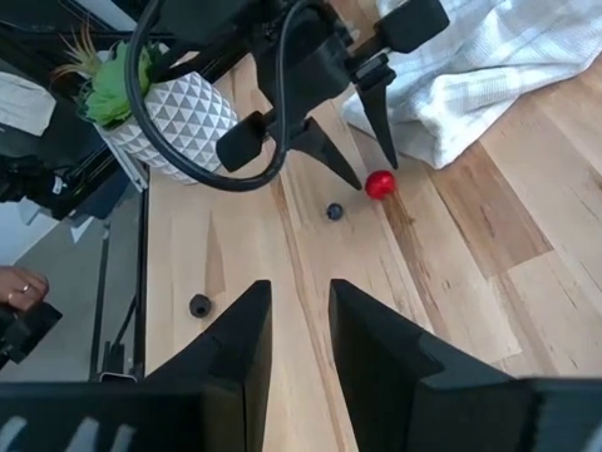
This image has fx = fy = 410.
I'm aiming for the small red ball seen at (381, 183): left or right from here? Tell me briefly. right
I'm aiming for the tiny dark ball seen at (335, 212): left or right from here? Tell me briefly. right
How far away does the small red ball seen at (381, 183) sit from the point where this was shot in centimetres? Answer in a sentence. The camera is 33.9 centimetres from the small red ball seen at (381, 183).
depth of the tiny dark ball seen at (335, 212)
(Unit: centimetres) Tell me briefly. Approximately 36.9 centimetres.
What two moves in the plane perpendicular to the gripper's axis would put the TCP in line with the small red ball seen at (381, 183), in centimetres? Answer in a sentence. The alignment correction needed for the small red ball seen at (381, 183) in the gripper frame is 8.5 centimetres right and 3.0 centimetres down.
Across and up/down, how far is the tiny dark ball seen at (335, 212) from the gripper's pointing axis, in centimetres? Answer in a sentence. To line the gripper up with the tiny dark ball seen at (335, 212) in its own frame, it should move 5.1 centimetres right and 6.3 centimetres down.
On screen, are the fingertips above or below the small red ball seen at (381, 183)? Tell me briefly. In the picture, the fingertips are below the small red ball seen at (381, 183).
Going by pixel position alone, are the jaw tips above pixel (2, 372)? Yes.
